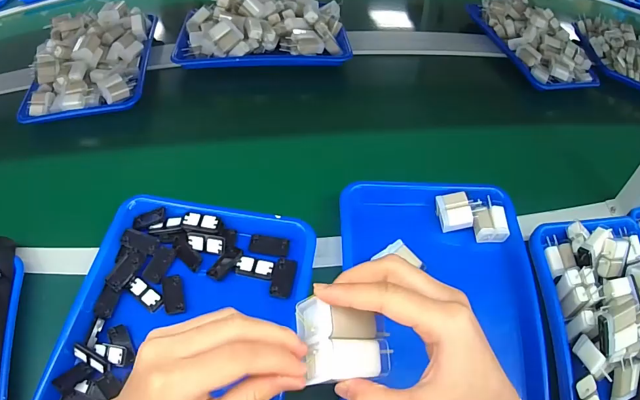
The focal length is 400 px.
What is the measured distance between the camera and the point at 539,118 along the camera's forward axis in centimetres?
71.5

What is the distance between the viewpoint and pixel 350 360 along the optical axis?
0.209 metres

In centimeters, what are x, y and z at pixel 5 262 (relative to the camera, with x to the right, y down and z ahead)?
(-38.4, 8.7, 38.6)

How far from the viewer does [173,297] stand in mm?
424

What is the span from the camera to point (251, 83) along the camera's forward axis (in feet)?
2.466

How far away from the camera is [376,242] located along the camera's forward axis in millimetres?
471

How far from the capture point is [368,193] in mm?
505

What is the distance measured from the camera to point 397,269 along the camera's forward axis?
0.222 meters

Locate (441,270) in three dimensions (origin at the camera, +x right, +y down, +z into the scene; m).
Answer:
(0.157, 0.088, 0.488)

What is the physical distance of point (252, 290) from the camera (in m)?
0.440

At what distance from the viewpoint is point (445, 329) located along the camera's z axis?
18.7cm
